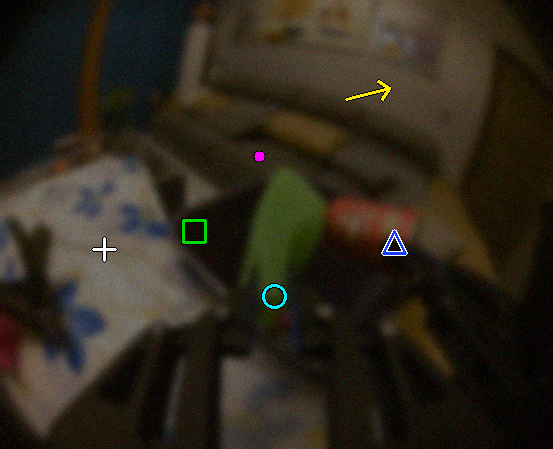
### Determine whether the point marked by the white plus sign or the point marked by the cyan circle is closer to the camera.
point marked by the cyan circle

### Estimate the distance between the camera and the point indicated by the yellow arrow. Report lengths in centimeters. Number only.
128.7

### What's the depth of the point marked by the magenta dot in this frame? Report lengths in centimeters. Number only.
127.4

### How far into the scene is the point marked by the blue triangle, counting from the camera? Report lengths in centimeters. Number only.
12.9

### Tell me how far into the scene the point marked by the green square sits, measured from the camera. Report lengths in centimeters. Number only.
23.4

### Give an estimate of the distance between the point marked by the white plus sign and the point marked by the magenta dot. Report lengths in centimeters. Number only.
117.0

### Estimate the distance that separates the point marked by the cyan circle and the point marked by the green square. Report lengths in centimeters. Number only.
16.4

